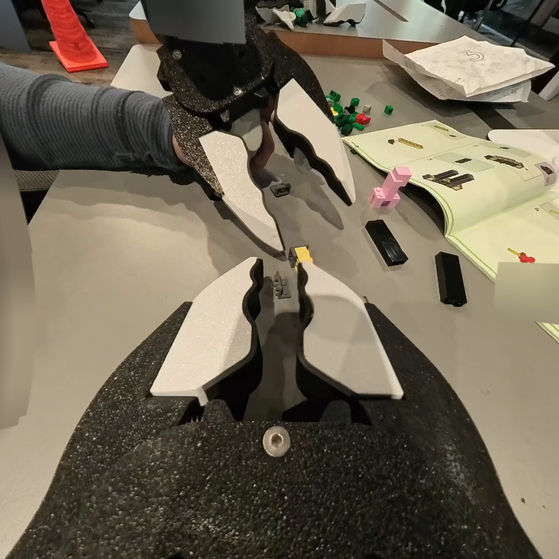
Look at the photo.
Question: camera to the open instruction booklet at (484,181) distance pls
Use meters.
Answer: 0.243 meters

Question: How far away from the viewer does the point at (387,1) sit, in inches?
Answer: 26.5 inches

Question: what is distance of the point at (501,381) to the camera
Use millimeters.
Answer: 162 millimeters

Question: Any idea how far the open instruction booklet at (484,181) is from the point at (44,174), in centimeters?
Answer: 50.7 centimeters

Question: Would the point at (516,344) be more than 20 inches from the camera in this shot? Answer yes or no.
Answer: No

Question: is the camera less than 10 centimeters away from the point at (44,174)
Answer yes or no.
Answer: No

